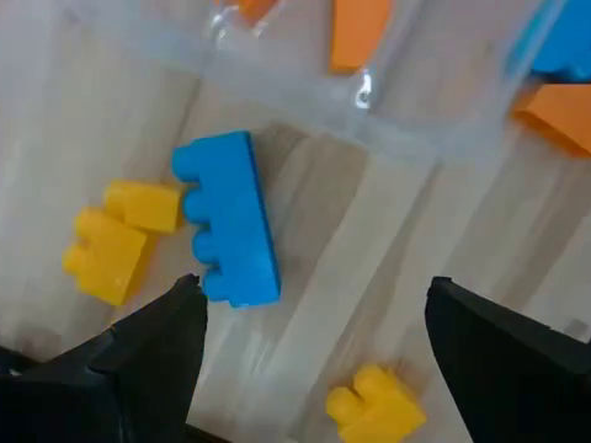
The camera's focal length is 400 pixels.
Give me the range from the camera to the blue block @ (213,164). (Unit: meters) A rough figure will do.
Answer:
Approximately 0.28 meters
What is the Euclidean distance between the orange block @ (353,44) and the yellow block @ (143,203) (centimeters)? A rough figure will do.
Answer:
Approximately 18 centimeters
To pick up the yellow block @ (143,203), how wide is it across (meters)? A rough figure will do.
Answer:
Approximately 0.03 meters
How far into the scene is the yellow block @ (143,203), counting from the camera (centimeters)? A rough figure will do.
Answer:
Approximately 29 centimeters
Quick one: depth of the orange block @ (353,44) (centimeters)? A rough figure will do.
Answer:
Approximately 25 centimeters
